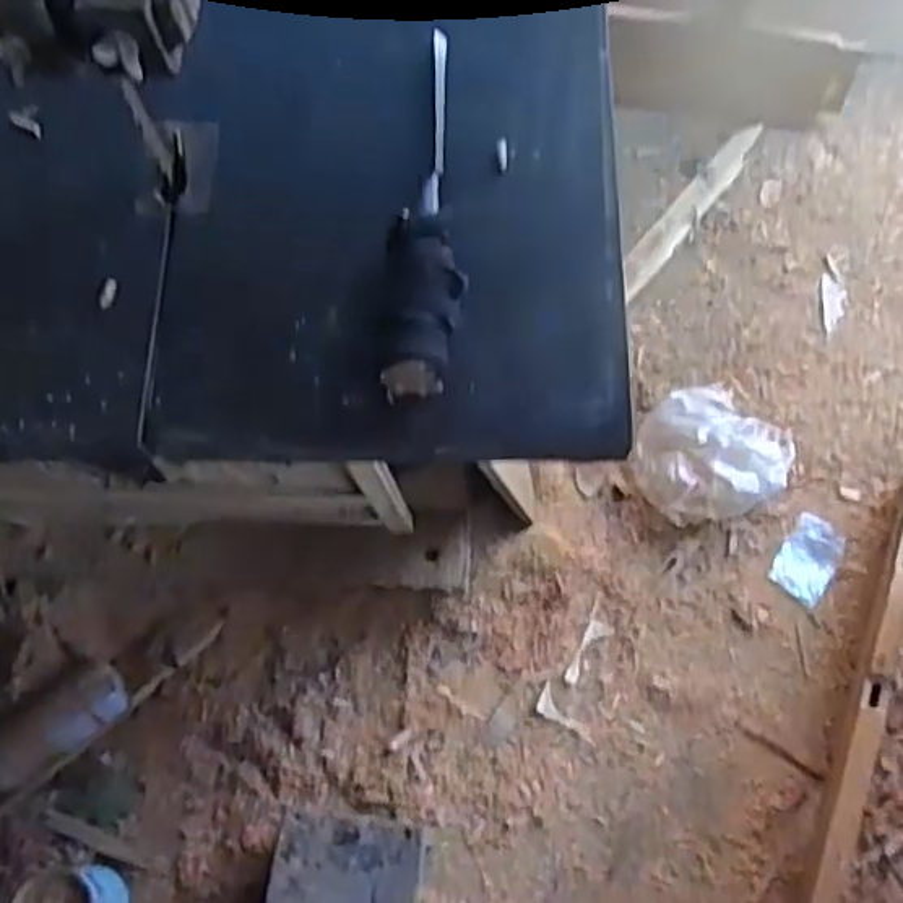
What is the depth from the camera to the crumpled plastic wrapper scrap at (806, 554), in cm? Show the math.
Opposite edges: (831, 524), (787, 594)
True size across the line of sight ~ 12.6 cm
Apparent size = sqrt((831 - 787)**2 + (594 - 524)**2) = 83 px
Focal length ~ 900 px
Depth = focal length * true size / apparent size = 900 * 12.6 / 83 = 136.6 cm
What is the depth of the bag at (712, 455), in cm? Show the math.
Opposite edges: (629, 459), (795, 459)
True size across the line of sight ~ 25.7 cm
Apparent size = 795 - 629 = 166 px
Depth = focal length * true size / apparent size = 900 * 25.7 / 166 = 139.3 cm
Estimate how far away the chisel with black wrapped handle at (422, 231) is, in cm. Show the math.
Opposite edges: (443, 32), (417, 397)
True size across the line of sight ~ 23.7 cm
Apparent size = sqrt((443 - 417)**2 + (397 - 32)**2) = 366 px
Depth = focal length * true size / apparent size = 900 * 23.7 / 366 = 58.3 cm
